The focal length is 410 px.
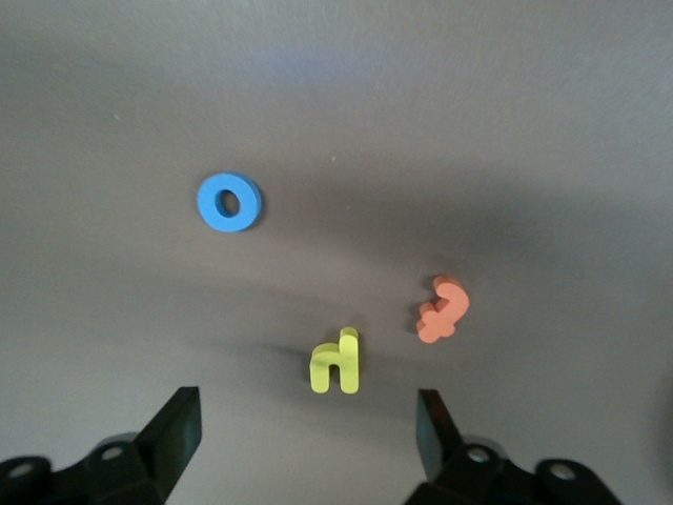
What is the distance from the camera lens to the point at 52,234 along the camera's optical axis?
0.184 meters

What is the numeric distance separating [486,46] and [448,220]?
66mm

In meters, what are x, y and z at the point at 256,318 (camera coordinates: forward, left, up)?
(0.194, 0.040, -0.031)

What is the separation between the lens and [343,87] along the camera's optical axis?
15.4cm

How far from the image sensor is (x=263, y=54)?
0.498 feet

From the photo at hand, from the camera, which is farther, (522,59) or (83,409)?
(83,409)

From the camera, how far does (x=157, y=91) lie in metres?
0.159

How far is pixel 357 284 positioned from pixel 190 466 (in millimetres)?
153

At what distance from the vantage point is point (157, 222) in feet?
0.587

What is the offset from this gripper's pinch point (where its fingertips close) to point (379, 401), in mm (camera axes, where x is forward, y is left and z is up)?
(44, -31, -16)

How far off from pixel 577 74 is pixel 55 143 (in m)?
0.209

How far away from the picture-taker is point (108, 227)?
0.595 ft

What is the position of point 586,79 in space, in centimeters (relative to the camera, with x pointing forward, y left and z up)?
(14.8, -9.1, 6.4)

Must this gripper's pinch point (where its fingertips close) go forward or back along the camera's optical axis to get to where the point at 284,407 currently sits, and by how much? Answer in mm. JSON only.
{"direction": "forward", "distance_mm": 50}

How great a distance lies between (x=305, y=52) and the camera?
0.151m

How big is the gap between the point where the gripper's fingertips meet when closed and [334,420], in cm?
5.9

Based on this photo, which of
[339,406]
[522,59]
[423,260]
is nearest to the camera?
[522,59]

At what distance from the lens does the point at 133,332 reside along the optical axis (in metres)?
0.201

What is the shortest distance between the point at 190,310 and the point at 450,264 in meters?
0.123

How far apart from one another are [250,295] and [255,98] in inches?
3.39

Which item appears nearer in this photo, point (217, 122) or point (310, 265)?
point (217, 122)

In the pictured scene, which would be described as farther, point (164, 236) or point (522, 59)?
point (164, 236)

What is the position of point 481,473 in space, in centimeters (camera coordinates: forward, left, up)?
(10.0, -3.5, -5.4)

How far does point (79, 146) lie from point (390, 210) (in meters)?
0.133

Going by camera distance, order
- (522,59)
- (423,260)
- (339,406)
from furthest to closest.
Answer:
(339,406), (423,260), (522,59)

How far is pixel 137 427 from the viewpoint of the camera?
22.5 cm

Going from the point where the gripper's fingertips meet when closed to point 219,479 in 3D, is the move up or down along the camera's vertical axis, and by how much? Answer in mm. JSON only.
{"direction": "down", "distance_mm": 72}
